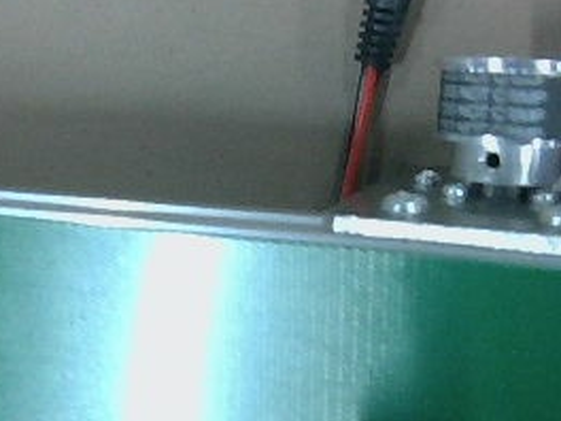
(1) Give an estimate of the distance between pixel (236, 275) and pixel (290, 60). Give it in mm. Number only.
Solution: 79
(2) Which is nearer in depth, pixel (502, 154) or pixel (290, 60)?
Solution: pixel (502, 154)
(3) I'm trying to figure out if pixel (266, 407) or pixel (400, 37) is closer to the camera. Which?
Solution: pixel (266, 407)
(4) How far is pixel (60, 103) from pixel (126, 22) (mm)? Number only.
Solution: 26
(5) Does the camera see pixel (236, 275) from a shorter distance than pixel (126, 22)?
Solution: Yes.
